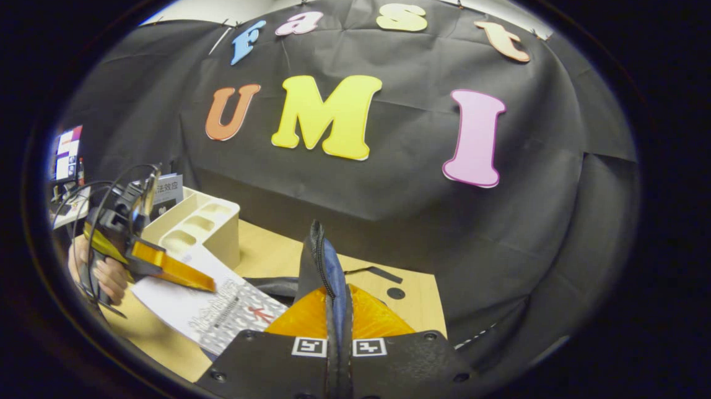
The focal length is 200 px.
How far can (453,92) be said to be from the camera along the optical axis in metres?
0.447

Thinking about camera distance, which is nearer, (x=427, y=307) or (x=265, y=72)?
(x=427, y=307)

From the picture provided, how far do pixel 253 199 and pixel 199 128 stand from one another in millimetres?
601

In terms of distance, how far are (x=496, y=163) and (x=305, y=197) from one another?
1.907 ft

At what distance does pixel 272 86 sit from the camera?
630 millimetres

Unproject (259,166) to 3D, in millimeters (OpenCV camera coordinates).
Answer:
(-353, -145, 688)

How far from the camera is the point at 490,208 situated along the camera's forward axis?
1.565ft

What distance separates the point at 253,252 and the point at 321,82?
681 millimetres

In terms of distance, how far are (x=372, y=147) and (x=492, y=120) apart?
35.9 centimetres

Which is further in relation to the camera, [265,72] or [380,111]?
[265,72]

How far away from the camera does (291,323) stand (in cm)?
7.9

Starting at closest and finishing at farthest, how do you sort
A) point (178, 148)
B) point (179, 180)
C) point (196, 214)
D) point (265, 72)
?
point (196, 214) < point (179, 180) < point (265, 72) < point (178, 148)

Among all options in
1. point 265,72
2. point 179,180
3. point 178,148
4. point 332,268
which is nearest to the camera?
point 332,268

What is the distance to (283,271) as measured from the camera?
52.4cm

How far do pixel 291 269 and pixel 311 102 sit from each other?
60.4 cm

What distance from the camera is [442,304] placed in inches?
23.27

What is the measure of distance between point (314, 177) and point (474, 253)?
568mm

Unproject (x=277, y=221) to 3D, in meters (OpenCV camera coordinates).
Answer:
(-0.287, 0.090, 0.705)

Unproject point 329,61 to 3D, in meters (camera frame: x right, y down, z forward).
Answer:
(-0.073, -0.549, 0.551)

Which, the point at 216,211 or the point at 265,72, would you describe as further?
the point at 265,72

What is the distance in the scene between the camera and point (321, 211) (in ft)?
2.075

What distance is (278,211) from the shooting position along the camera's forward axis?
2.260 ft

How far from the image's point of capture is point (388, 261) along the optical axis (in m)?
0.640
